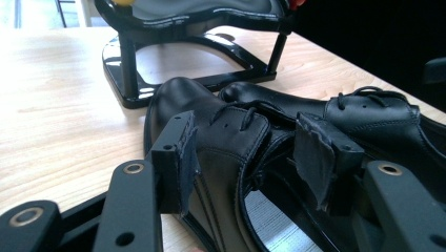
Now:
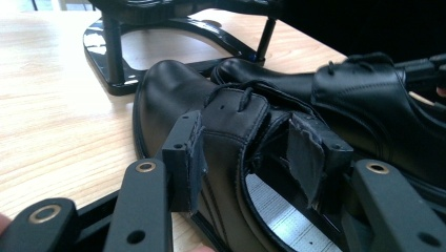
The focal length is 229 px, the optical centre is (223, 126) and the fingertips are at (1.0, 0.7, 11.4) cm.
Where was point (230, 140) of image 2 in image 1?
[231, 158]
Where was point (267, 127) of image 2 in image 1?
[267, 146]
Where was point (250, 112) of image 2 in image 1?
[252, 132]
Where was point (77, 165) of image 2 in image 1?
[90, 176]
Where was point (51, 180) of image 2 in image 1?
[66, 189]
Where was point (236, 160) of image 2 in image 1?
[236, 178]
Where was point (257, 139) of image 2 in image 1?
[256, 158]
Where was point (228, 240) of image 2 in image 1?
[226, 250]
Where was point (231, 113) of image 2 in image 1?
[234, 132]
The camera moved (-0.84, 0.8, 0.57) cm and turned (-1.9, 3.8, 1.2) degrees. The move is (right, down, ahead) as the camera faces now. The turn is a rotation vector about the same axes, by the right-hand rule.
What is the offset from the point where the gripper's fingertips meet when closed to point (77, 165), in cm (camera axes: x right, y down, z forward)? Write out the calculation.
Same point in image 1: (90, 176)
Lens distortion: small
Without the rotation = (90, 176) rotated by (1.9, -3.8, -1.2) degrees = (71, 173)
Shift in y = 173 - 165 = 8 px, too small to triangulate
Depth by eye ≈ 19.5 cm
Right of the camera = (x - centre x) · depth / focal length = (77 - 223) · 19.5 / 229 = -12.4 cm
Down from the camera = (y - centre y) · depth / focal length = (165 - 126) · 19.5 / 229 = 3.3 cm
From the fingertips = (right, down, depth) - fingertips = (-12.4, 3.3, 19.5) - (1.0, 0.7, 11.4) = (-13.4, 2.6, 8.1) cm
Between the fingers? no
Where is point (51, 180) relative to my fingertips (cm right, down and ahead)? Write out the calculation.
Same point in image 1: (66, 189)
Lens distortion: small
Without the rotation = (66, 189) rotated by (1.9, -3.8, -1.2) degrees = (46, 187)
Shift in y = 187 - 180 = 7 px, too small to triangulate
Depth by eye ≈ 18.0 cm
Right of the camera ≈ -13.7 cm
Down from the camera ≈ 4.3 cm
From the fingertips = (right, down, depth) - fingertips = (-13.7, 4.3, 18.0) - (1.0, 0.7, 11.4) = (-14.7, 3.6, 6.6) cm
Between the fingers? no
